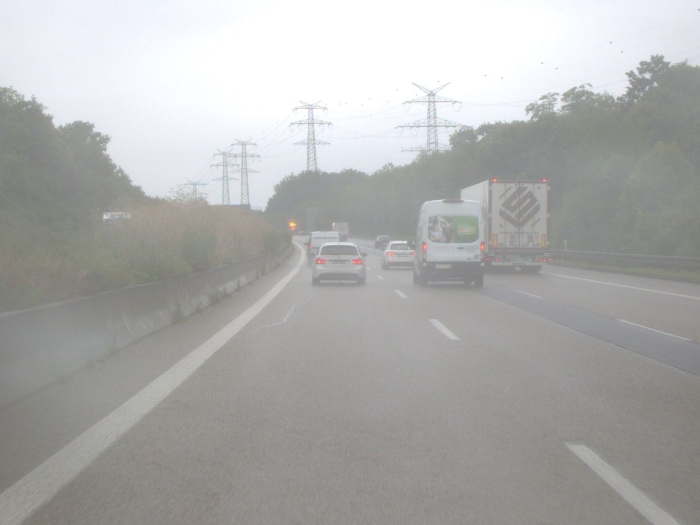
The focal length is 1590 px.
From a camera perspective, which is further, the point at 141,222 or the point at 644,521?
the point at 141,222

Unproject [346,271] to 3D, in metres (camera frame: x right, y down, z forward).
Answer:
(-0.09, 0.28, 50.35)

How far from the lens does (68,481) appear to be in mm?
9867

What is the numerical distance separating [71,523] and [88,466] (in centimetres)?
210

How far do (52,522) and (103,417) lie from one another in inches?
182

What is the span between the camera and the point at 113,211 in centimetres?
3165

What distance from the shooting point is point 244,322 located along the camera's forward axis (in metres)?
28.1

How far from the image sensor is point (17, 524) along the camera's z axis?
333 inches

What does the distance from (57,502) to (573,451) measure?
3961 millimetres

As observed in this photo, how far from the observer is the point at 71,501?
9.27 metres

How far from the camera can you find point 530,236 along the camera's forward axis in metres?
66.2

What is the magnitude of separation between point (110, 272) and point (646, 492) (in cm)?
1223

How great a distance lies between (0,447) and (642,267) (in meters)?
55.9

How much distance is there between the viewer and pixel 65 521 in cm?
859

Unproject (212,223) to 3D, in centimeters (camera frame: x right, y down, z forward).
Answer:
(-350, -98, 4047)

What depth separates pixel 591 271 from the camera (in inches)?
2596

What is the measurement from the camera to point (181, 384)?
54.4 feet

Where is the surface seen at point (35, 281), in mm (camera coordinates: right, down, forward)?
(-3455, 209, 17522)

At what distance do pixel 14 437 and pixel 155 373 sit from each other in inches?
222
